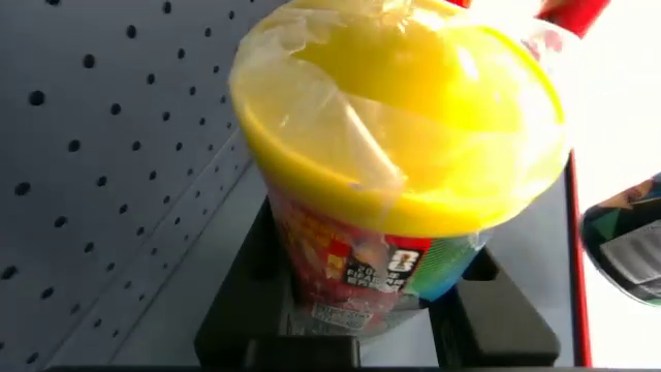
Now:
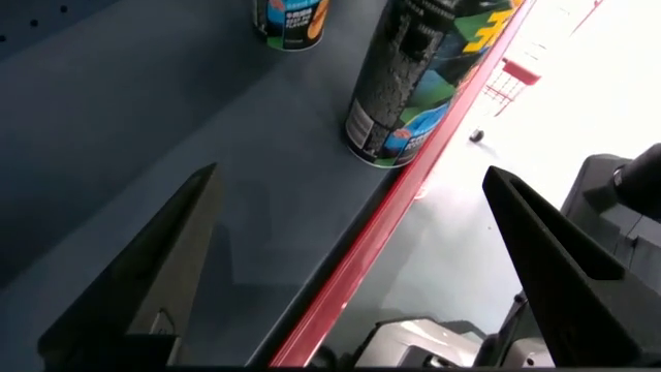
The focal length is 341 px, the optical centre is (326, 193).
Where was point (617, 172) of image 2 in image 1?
out of view
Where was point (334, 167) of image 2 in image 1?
out of view
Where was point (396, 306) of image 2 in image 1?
out of view
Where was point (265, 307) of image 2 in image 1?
out of view
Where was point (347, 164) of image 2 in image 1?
out of view
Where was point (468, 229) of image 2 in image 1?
hidden
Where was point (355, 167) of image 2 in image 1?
out of view
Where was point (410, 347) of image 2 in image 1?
out of view
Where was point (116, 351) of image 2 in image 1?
on the gripper
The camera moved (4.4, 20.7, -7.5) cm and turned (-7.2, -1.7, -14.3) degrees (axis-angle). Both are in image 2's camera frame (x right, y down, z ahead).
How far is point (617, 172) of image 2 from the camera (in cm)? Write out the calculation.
Match in image 1: out of view, so can't triangulate
Estimated depth ≈ 46.9 cm
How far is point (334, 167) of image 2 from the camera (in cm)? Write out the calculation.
Match in image 1: out of view, so can't triangulate
Estimated depth ≈ 26.2 cm
